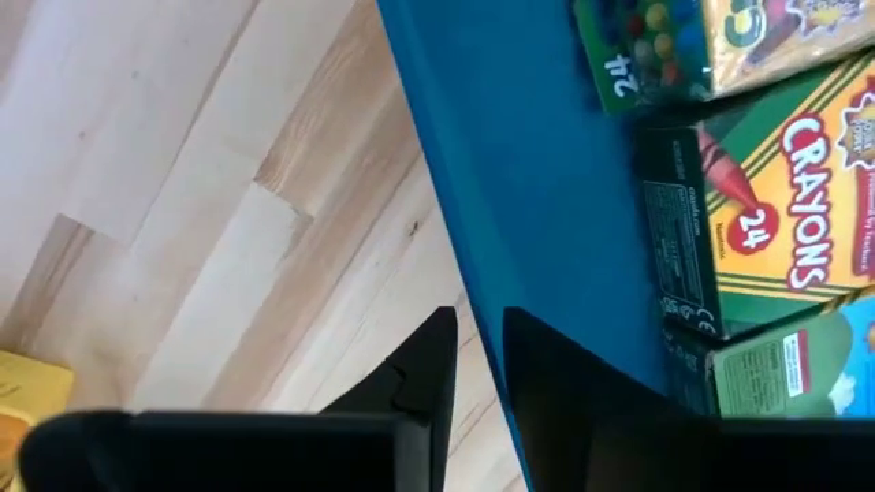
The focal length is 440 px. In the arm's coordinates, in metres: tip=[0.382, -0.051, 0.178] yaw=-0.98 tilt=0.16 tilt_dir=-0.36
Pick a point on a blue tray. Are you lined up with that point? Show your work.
Blue tray: at (524, 145)
Going straight down, the gripper lands at: (416, 199)
Error right in the picture ≈ 0.025 m
Error up in the picture ≈ 0.041 m
Picture right, in the arm's axes = (cos(yaw), sin(yaw)) = (cos(-0.98), sin(-0.98)) = (0.557, -0.830)
Picture up, in the arm's axes = (-sin(yaw), cos(yaw)) = (0.830, 0.557)
Move = error right · picture right + error up · picture up = 0.025 · (0.557, -0.830) + 0.041 · (0.830, 0.557) = (0.048, 0.002) m
Goal = tip + move = (0.382, -0.051) + (0.048, 0.002) = (0.430, -0.049) m
Length of the move = √(0.048² + 0.002²) = 0.048 m
Lined up (within 0.02 m)? 0.048 ≥ 0.02, so no
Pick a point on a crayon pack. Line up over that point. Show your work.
Crayon pack: at (755, 163)
Going straight down, the gripper lands at: (416, 199)
Error right in the picture ≈ 0.085 m
Error up in the picture ≈ 0.038 m
Picture right, in the arm's axes = (cos(yaw), sin(yaw)) = (cos(-0.98), sin(-0.98)) = (0.557, -0.830)
Picture up, in the arm's axes = (-sin(yaw), cos(yaw)) = (0.830, 0.557)
Move = error right · picture right + error up · picture up = 0.085 · (0.557, -0.830) + 0.038 · (0.830, 0.557) = (0.079, -0.049) m
Goal = tip + move = (0.382, -0.051) + (0.079, -0.049) = (0.461, -0.100) m
Length of the move = √(0.079² + (-0.049)²) = 0.093 m
Lined up before moving (within 0.02 m)? 0.093 ≥ 0.02, so no
